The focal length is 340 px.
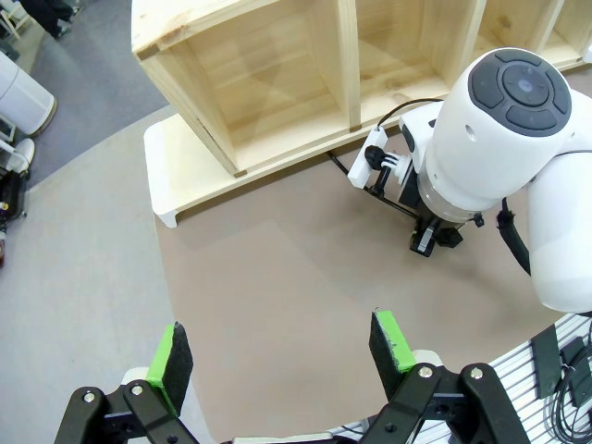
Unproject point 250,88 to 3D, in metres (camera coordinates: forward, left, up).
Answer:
(0.546, 0.079, 0.241)

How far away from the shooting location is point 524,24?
0.410 metres

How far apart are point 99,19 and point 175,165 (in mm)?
2985

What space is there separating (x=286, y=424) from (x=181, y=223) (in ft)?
1.248

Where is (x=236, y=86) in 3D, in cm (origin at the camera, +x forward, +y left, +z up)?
(55.4, 10.5, 24.9)

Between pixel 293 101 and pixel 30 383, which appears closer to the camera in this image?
pixel 293 101

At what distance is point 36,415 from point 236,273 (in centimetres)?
200.9

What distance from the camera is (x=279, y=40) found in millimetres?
500

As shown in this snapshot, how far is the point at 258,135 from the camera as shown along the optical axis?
1.688 ft

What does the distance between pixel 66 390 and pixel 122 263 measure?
83.2 cm

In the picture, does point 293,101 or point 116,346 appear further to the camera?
point 116,346

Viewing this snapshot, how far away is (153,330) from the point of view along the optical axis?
1.397m

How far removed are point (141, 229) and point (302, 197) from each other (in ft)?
4.168

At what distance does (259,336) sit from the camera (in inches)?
19.51

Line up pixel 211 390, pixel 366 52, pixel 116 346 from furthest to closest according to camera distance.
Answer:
pixel 116 346, pixel 366 52, pixel 211 390

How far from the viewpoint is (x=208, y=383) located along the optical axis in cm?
48.6

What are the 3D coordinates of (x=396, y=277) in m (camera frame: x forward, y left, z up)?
(0.484, -0.151, -0.076)

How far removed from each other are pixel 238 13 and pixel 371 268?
387 millimetres

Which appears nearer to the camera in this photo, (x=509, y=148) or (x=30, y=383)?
(x=509, y=148)

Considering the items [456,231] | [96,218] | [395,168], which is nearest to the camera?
[395,168]

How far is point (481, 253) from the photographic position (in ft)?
1.535

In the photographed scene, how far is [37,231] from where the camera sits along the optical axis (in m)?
1.704

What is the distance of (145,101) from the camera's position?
1805mm
